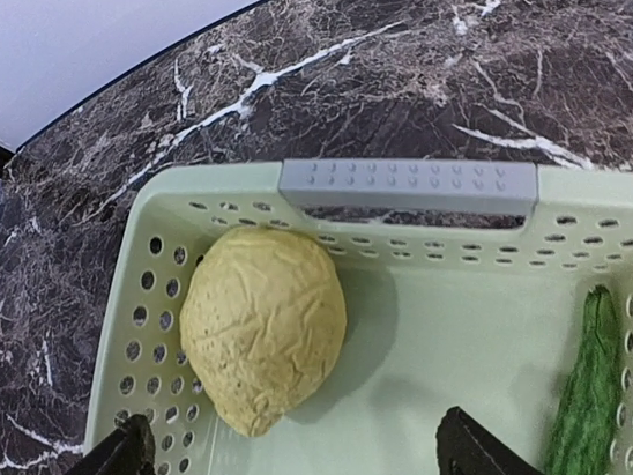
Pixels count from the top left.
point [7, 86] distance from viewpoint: 313 millimetres
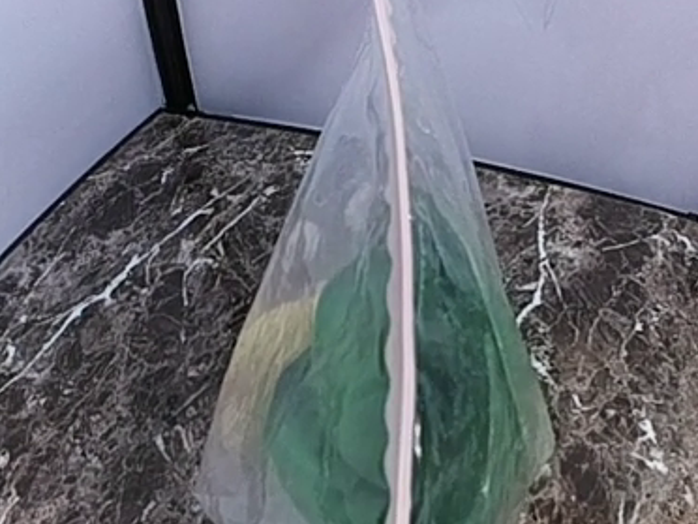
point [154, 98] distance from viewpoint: 792 millimetres
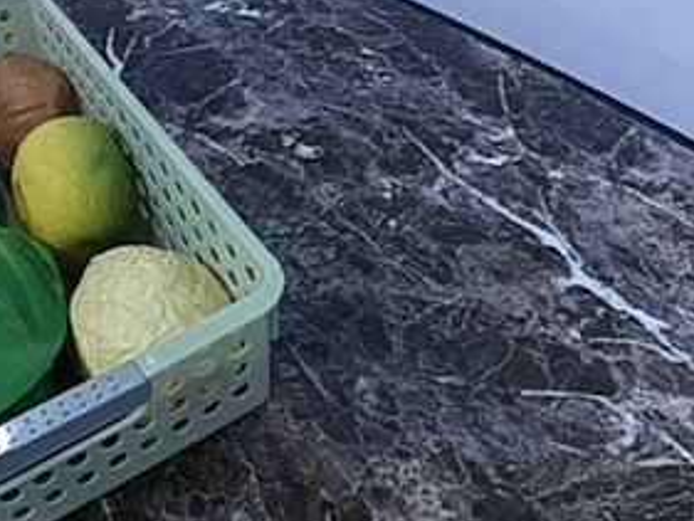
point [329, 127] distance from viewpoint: 498 millimetres
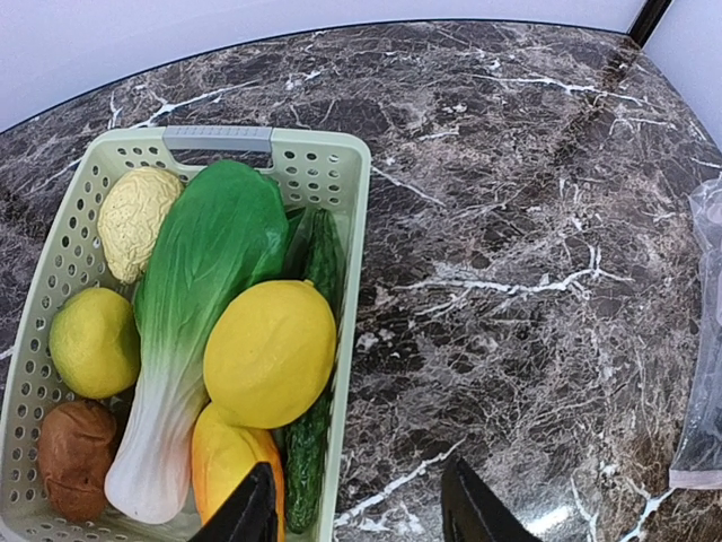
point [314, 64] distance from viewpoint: 382 millimetres
